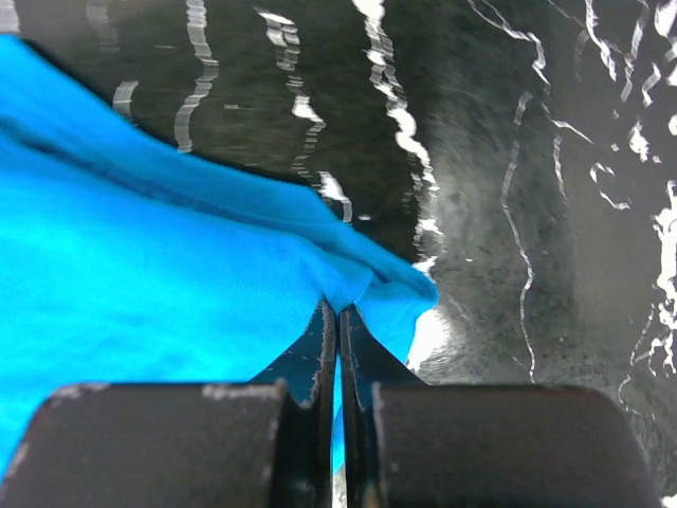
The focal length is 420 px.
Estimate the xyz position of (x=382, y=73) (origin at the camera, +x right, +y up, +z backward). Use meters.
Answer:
(0.016, 0.073, -0.164)

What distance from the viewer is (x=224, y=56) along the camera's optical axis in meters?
0.17

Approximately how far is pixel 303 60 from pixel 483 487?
16.7 centimetres

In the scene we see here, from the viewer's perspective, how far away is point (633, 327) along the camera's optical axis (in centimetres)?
18.6

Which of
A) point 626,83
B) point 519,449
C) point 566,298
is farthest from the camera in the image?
point 566,298

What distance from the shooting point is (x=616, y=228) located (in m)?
0.17

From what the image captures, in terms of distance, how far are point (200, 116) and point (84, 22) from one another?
5.8 centimetres

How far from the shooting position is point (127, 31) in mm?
166

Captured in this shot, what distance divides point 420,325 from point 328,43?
5.01 inches

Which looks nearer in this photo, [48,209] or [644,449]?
[48,209]

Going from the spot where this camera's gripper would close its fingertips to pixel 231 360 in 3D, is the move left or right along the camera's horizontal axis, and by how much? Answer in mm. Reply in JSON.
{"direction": "left", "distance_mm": 50}

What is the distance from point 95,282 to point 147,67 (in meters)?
0.09

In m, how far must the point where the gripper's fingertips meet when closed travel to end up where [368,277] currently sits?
0.03

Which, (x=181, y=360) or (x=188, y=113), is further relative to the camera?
(x=181, y=360)

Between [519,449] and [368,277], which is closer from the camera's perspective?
[519,449]

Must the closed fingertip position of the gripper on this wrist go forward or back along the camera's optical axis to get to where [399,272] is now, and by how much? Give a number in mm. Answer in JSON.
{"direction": "forward", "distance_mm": 34}

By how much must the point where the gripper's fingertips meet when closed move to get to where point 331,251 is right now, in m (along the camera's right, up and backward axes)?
(-0.003, 0.022, -0.031)

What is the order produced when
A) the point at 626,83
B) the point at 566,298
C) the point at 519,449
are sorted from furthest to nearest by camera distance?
the point at 566,298
the point at 626,83
the point at 519,449

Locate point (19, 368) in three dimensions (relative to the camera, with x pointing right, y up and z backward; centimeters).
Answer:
(-15.5, -5.3, -19.6)

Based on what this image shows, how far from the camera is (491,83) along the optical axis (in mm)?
162

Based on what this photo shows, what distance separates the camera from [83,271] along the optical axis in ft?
0.58

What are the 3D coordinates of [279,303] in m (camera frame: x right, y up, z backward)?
(-0.027, -0.019, -0.179)

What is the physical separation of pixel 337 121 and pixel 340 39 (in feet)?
0.10

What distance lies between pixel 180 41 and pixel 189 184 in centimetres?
5.7

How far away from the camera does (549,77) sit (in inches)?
6.28

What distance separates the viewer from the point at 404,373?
86 mm

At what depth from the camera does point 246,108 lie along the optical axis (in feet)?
0.56
